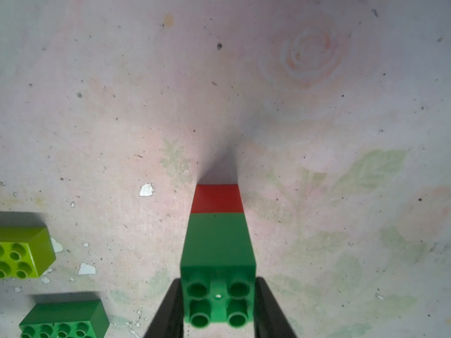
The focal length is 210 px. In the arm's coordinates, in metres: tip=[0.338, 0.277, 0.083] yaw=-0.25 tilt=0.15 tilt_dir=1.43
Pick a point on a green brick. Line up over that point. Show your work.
Green brick: pixel (217, 248)
Going straight down, the gripper lands at: (215, 285)
Error right in the picture: about 0.001 m
Error up in the picture: about 0.018 m
Picture right, in the arm's axes = (cos(yaw), sin(yaw)) = (cos(-0.25), sin(-0.25)) = (0.969, -0.247)
Picture up, in the arm's axes = (-sin(yaw), cos(yaw)) = (0.247, 0.969)
Move = error right * picture right + error up * picture up = 0.001 * (0.969, -0.247) + 0.018 * (0.247, 0.969) = (0.005, 0.017) m
New position = tip + move = (0.338, 0.277) + (0.005, 0.017) = (0.343, 0.294) m
Length of the move = sqrt(0.005^2 + 0.017^2) = 0.018 m
Lined up before the move (within 0.02 m)? 0.018 < 0.02, so yes
